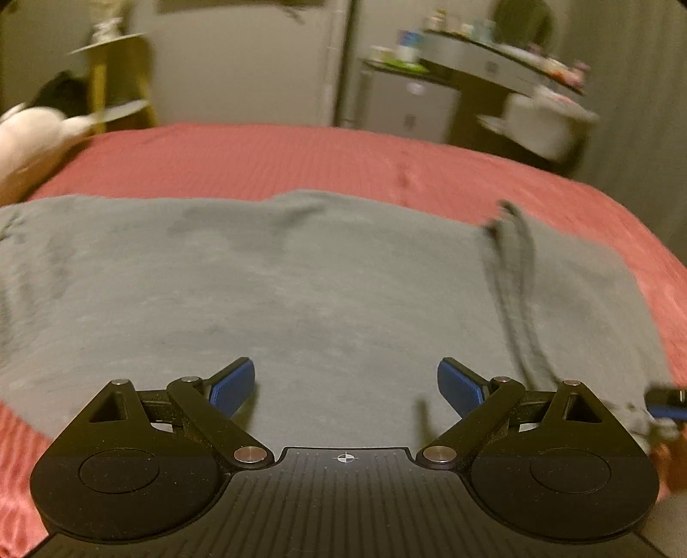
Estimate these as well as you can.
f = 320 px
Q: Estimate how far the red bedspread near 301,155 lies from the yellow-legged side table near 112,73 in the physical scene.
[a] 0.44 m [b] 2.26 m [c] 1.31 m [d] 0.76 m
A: [b]
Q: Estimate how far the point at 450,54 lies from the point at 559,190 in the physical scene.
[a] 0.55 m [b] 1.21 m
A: [b]
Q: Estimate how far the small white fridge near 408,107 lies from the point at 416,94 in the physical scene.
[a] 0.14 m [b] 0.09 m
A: [b]
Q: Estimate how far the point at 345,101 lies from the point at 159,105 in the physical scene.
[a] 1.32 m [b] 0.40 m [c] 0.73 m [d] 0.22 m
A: [a]
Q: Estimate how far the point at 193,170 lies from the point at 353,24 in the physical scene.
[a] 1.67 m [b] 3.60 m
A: [a]
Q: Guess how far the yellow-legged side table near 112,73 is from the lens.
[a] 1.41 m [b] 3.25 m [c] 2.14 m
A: [a]
